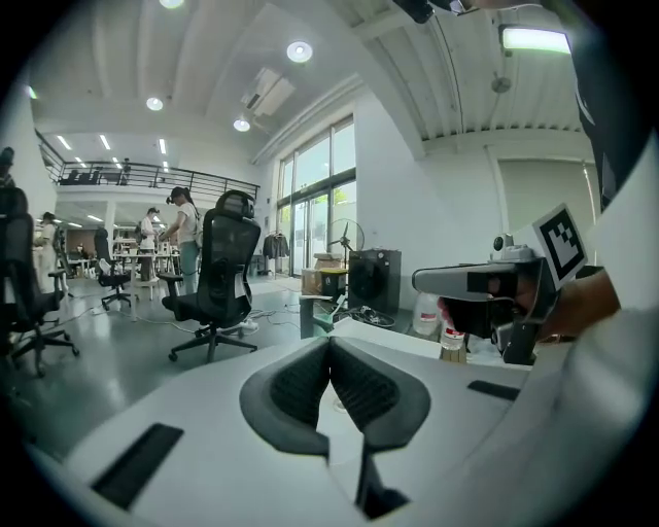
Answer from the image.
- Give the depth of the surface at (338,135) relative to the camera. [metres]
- I'd say 3.669 metres.
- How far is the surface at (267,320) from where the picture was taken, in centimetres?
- Roughly 174.9 centimetres from the viewpoint.
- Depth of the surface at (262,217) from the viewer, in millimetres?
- Depth: 5718 millimetres.
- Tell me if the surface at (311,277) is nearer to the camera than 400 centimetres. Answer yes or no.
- Yes.
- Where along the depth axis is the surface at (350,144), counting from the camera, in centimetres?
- I'd estimate 338.4 centimetres.
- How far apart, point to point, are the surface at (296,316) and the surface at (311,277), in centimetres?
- I'd say 121.1 centimetres.
